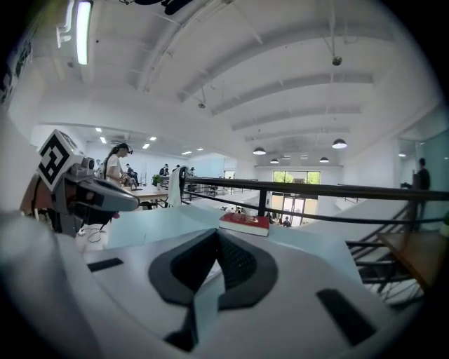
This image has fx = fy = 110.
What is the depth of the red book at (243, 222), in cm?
57.6
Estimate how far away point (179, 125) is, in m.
3.235
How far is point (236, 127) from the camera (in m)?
4.918
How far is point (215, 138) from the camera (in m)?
4.389
